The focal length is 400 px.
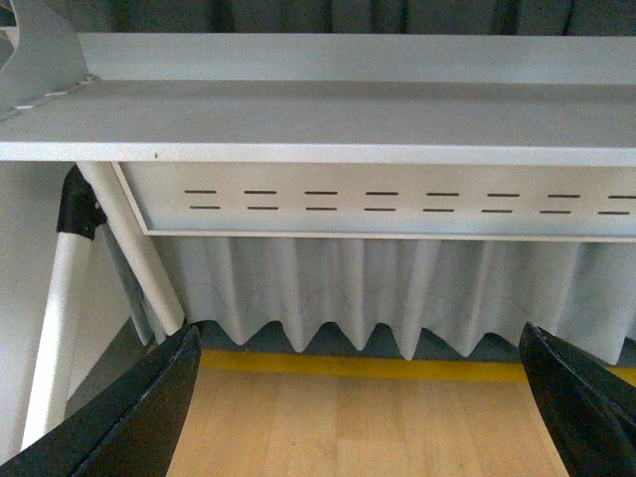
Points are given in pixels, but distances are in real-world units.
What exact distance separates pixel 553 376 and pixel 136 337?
0.805m

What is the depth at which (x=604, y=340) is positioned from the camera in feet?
2.242

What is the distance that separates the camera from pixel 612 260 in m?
0.649

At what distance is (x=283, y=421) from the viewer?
713 mm

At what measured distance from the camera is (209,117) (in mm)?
416

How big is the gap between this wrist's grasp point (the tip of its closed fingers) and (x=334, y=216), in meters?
0.500

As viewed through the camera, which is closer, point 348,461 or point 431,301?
point 348,461

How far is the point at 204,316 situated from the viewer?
0.798 m

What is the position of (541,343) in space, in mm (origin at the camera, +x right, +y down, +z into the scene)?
(51, 23, 90)

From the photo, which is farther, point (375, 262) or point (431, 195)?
point (375, 262)

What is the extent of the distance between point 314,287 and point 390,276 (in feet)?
0.470

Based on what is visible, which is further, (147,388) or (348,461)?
(348,461)

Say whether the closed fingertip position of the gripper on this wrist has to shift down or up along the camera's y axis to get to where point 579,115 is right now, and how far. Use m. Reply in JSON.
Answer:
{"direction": "up", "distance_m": 0.164}

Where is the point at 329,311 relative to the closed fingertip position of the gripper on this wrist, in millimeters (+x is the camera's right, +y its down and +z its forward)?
(14, 111, 681)

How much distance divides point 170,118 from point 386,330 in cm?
62.9

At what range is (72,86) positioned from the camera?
0.494 meters

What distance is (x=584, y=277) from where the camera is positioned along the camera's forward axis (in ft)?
2.266

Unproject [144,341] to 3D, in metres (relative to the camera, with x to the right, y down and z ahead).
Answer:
(-0.343, 0.192, 0.781)

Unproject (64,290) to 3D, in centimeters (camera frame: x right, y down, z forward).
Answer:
(-32.5, 5.9, 50.3)

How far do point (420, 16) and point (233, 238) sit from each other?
0.455 meters

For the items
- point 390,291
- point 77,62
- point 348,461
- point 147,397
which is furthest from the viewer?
point 390,291

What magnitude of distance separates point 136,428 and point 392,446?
69.3cm

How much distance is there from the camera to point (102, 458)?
0.206ft

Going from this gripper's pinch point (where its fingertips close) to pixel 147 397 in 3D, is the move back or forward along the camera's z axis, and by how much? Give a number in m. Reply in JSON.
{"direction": "back", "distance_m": 0.028}

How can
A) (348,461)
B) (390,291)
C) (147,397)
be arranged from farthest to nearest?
(390,291), (348,461), (147,397)

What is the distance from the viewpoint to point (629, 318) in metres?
0.658
